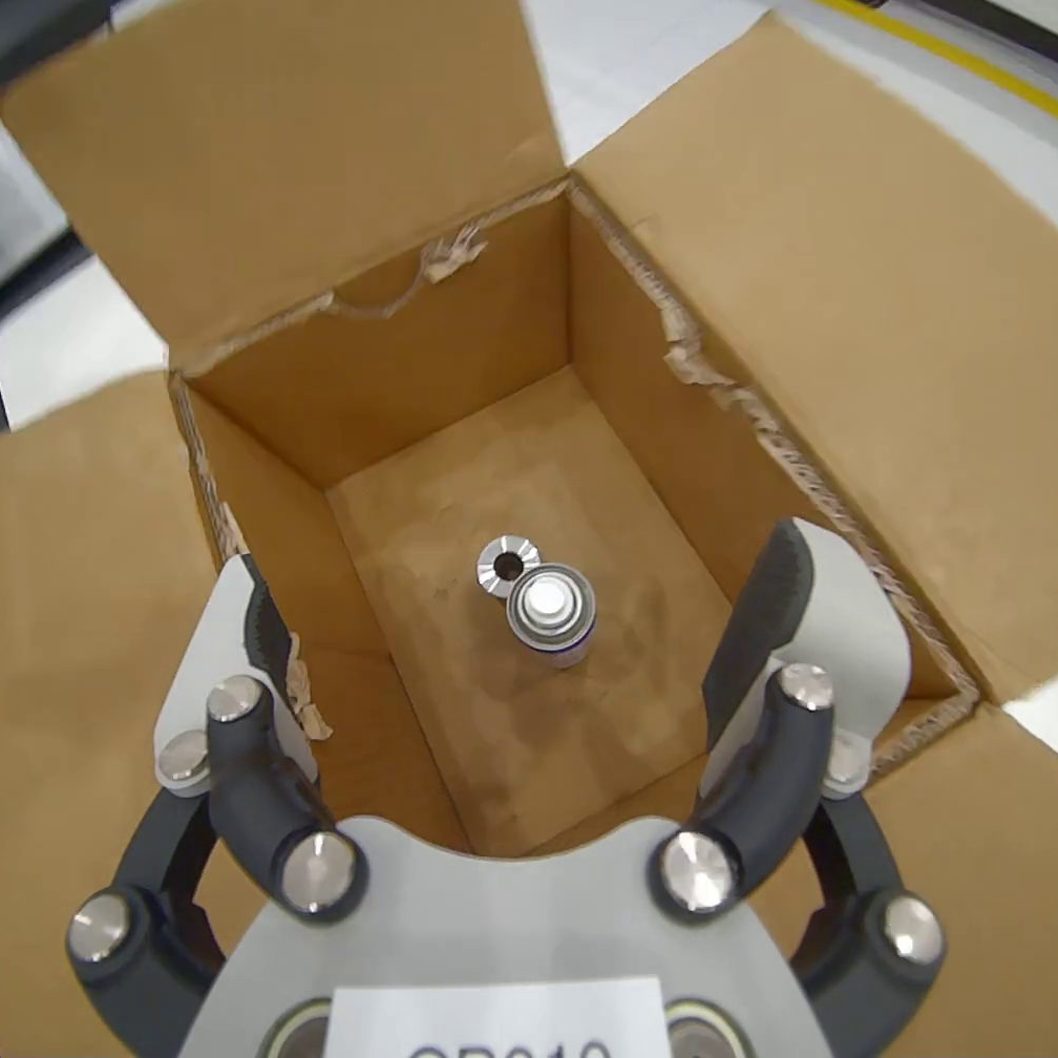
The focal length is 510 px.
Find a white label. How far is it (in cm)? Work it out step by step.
Position in the image: (499, 1014)
Edges: (330, 1017), (664, 1017)
Apparent size = 664 − 330 = 334 px
Actual size ≈ 3.4 cm
Depth = focal length × actual size / apparent size = 510 × 3.4 / 334 = 5.2 cm
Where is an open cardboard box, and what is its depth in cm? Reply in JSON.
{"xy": [316, 140], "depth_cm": 21.9}
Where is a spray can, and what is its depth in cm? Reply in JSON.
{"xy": [548, 608], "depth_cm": 23.8}
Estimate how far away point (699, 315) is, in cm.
22.2
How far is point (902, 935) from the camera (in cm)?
6.2
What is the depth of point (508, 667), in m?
0.336
